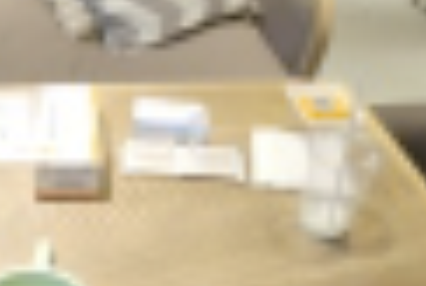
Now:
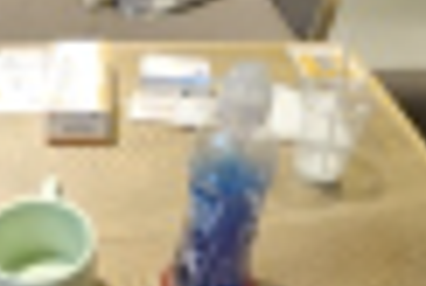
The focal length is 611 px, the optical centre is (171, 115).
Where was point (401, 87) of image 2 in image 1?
[399, 124]
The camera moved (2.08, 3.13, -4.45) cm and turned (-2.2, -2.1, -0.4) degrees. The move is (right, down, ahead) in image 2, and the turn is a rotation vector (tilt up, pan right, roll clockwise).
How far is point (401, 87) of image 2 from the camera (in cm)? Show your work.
In image 1: (399, 124)
Lens distortion: too large to triangulate
Estimated depth ≈ 110.0 cm
